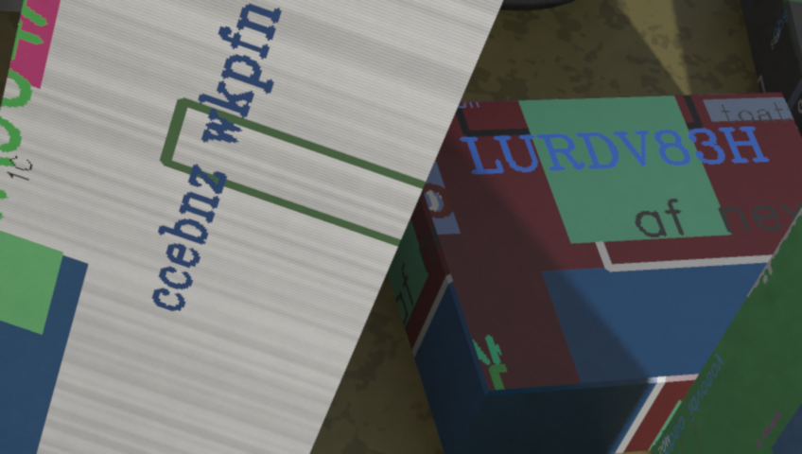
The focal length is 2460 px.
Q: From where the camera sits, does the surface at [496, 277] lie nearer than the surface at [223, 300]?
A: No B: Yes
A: A
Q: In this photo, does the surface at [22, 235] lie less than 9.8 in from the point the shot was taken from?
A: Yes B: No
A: B
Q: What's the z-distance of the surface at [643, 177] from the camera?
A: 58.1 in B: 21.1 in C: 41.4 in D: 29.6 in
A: B
